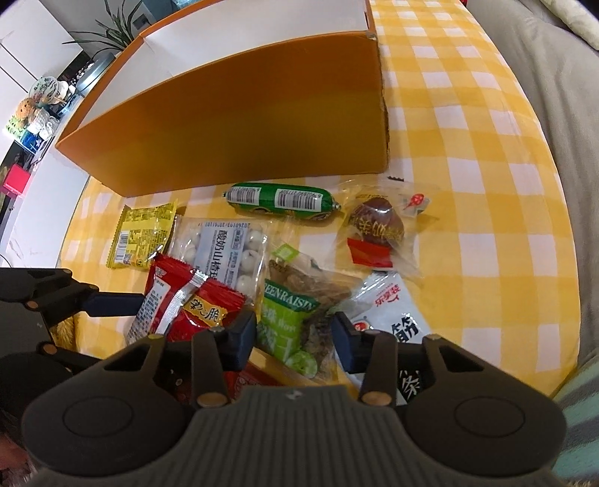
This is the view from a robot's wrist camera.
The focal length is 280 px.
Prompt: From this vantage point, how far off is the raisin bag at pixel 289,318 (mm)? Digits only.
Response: 128

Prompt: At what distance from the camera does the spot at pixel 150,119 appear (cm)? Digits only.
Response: 16.0

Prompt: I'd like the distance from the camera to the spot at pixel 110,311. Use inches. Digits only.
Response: 6.4

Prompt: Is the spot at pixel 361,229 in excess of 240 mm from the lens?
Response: Nope

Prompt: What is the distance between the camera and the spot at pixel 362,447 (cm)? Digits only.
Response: 4.1

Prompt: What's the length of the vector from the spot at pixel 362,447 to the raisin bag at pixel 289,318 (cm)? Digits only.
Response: 8.8

